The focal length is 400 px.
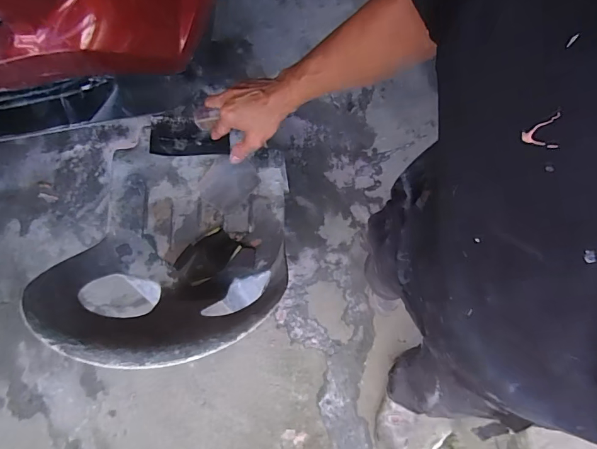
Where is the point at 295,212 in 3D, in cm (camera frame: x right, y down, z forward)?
(-1.0, -4.0, 137.3)

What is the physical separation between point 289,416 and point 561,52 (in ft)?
4.144

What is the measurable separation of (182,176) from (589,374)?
859 millimetres

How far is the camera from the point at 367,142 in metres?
1.456

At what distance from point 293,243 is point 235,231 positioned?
450 millimetres

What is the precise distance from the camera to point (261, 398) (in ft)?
4.074

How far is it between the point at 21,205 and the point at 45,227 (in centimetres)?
11.1

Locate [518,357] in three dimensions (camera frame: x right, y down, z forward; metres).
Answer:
(0.153, 0.093, 0.276)

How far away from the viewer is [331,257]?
1.350m

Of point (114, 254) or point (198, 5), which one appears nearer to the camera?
point (114, 254)

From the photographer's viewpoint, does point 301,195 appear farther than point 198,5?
Yes

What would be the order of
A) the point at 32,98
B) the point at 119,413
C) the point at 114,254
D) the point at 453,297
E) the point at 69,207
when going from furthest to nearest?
the point at 69,207, the point at 119,413, the point at 32,98, the point at 114,254, the point at 453,297

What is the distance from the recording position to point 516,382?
29.4 cm

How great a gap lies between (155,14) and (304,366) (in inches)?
42.40

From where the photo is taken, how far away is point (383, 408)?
1211mm

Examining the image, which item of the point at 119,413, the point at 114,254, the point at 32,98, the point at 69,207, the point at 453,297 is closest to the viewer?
the point at 453,297

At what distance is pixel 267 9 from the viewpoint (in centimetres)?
151.3

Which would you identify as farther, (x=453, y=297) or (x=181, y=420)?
(x=181, y=420)

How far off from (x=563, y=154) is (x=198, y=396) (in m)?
1.269

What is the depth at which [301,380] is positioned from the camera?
1.253 meters

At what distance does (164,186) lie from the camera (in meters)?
0.929

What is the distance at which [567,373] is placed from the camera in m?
0.251

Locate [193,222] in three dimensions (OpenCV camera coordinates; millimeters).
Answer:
(-246, -5, 927)
